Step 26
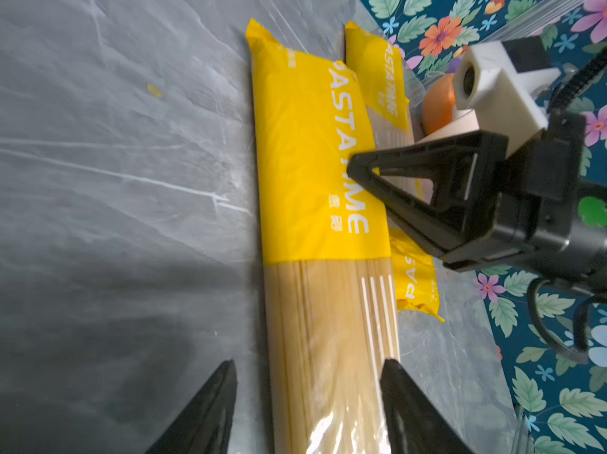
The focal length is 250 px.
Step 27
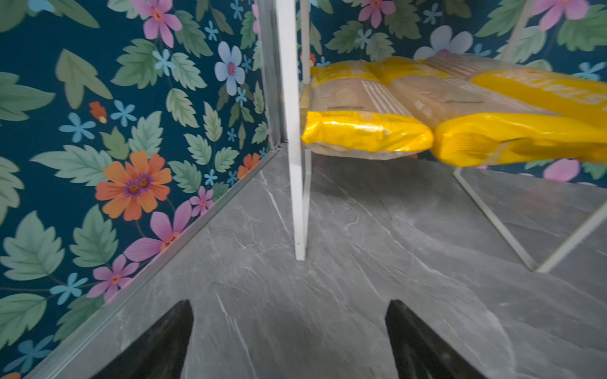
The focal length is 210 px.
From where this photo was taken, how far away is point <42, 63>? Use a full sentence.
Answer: Point <42, 63> is at a depth of 0.210 m.
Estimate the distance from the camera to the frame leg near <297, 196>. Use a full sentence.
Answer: The camera is separated from the frame leg near <297, 196> by 0.223 m.
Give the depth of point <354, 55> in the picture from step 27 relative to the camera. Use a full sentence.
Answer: Point <354, 55> in the picture from step 27 has a depth from the camera of 0.453 m.
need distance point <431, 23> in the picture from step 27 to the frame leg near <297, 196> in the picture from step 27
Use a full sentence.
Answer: The distance separating point <431, 23> in the picture from step 27 and the frame leg near <297, 196> in the picture from step 27 is roughly 0.408 m.
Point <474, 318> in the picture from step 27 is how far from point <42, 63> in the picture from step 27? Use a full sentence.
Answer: Between point <42, 63> in the picture from step 27 and point <474, 318> in the picture from step 27, the distance is 0.499 m.
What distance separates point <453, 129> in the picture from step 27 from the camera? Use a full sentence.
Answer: Along the camera's viewing axis, point <453, 129> in the picture from step 27 is 0.128 m out.
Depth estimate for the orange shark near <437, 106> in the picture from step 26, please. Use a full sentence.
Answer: The orange shark near <437, 106> in the picture from step 26 is at a depth of 0.465 m.
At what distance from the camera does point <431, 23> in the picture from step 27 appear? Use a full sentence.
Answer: Measured from the camera, point <431, 23> in the picture from step 27 is 0.378 m away.
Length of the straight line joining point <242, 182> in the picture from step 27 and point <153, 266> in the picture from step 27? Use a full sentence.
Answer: In the real scene, point <242, 182> in the picture from step 27 and point <153, 266> in the picture from step 27 are separated by 0.225 m, point to point.
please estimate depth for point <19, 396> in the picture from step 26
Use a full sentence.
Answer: Measured from the camera, point <19, 396> in the picture from step 26 is 0.077 m away.
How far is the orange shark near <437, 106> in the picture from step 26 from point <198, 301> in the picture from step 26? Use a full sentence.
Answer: distance from the orange shark near <437, 106> in the picture from step 26 to point <198, 301> in the picture from step 26 is roughly 0.516 m
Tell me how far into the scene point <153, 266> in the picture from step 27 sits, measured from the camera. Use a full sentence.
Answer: From where the picture was taken, point <153, 266> in the picture from step 27 is about 0.312 m away.
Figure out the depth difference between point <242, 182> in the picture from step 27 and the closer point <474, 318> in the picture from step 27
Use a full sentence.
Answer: Depth-wise, point <242, 182> in the picture from step 27 exceeds point <474, 318> in the picture from step 27 by 0.258 m.
